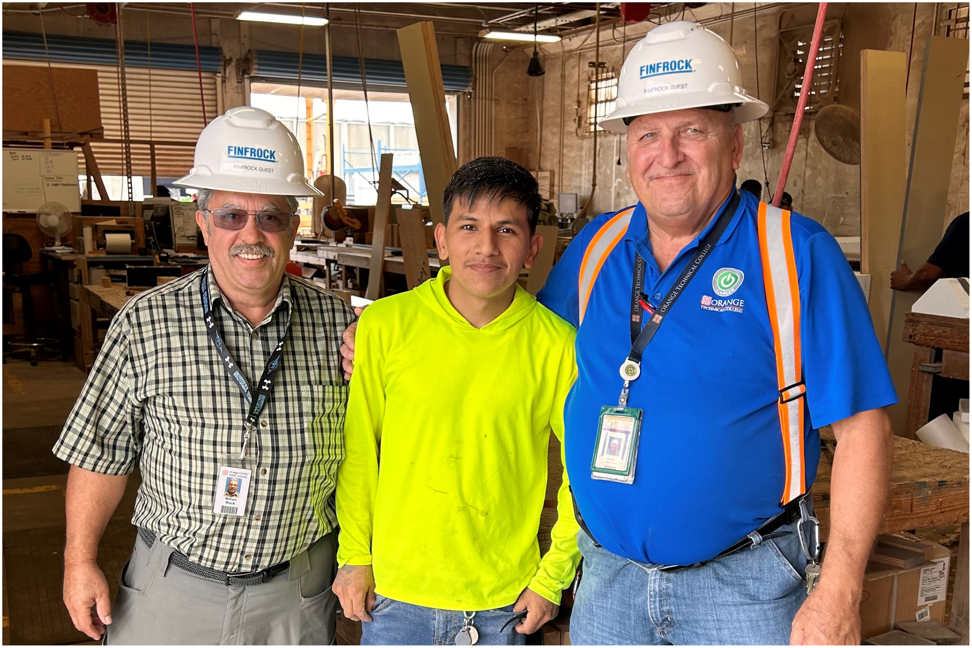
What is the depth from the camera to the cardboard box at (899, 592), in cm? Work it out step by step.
Edge pixels: (886, 533), (886, 633)
True size across the line of sight ≈ 27.7 cm
Apparent size = 633 − 533 = 100 px
Focal length ≈ 840 px
Distance = focal length × true size ÷ apparent size = 840 × 27.7 ÷ 100 = 232.7 cm
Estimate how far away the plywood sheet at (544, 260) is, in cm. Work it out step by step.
Edge pixels: (547, 225), (533, 295)
True size across the line of sight ≈ 37.7 cm
Apparent size = √((547 − 533)² + (295 − 225)²) = 71 px
Distance = focal length × true size ÷ apparent size = 840 × 37.7 ÷ 71 = 446.0 cm
